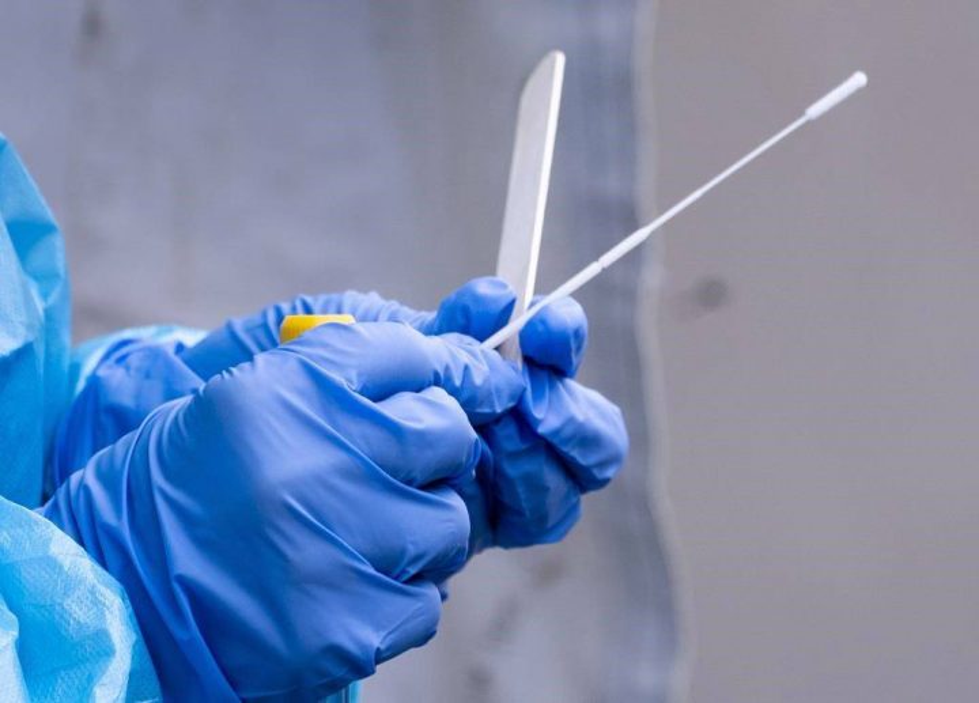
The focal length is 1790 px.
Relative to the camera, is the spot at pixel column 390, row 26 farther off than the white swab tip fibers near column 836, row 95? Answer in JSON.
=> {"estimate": true}
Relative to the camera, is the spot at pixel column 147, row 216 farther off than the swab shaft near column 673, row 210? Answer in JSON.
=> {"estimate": true}
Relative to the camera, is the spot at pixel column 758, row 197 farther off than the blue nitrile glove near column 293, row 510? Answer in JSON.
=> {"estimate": true}
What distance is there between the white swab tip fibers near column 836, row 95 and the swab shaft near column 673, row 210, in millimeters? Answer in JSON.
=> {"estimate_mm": 60}
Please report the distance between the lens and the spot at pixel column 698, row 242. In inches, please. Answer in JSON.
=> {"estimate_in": 26.9}
